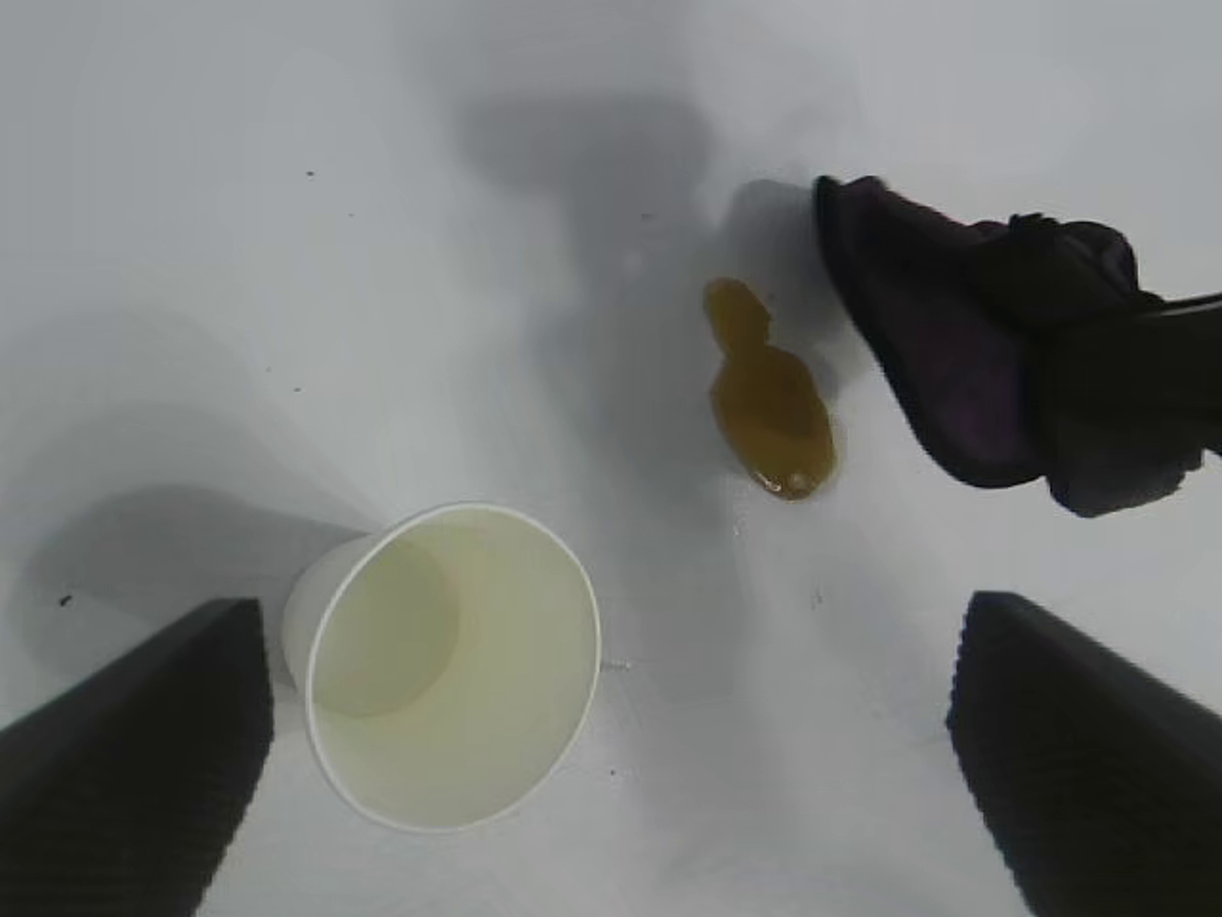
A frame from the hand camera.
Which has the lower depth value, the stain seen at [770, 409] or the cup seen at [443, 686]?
the cup
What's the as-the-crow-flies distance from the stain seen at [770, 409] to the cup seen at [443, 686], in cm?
15.6 cm
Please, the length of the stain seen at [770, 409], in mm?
89 mm
